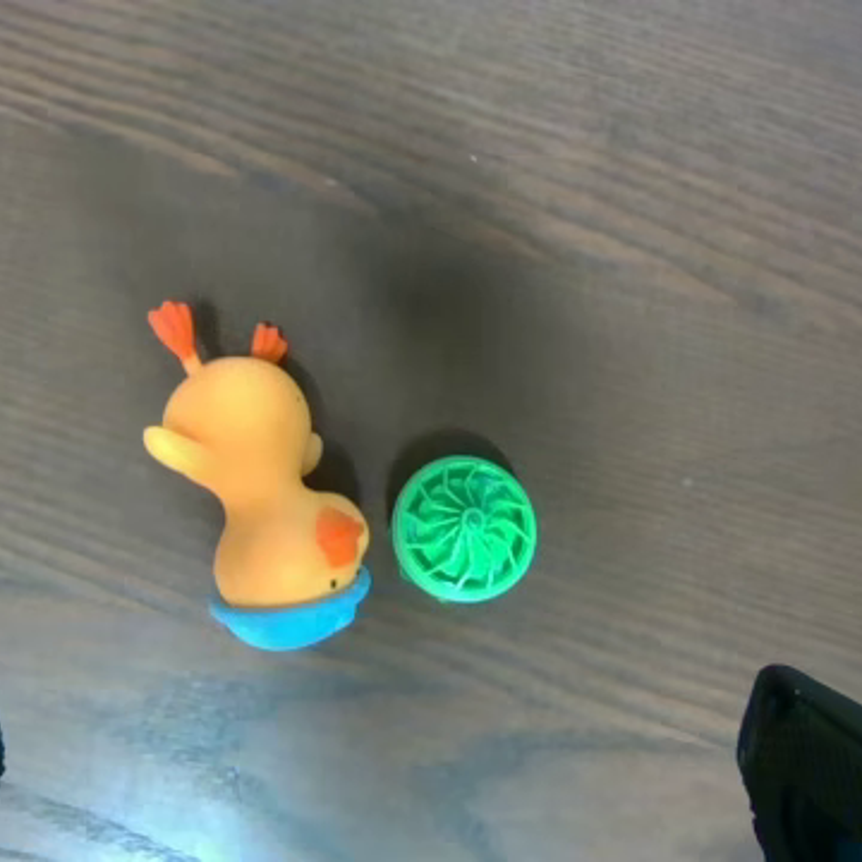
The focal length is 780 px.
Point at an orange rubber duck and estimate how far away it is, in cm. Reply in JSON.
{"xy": [235, 439], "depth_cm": 25.6}
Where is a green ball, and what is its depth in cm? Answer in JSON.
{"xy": [463, 516], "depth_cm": 27.0}
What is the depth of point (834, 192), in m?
0.355
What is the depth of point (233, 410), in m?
0.259
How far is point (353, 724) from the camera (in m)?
0.279
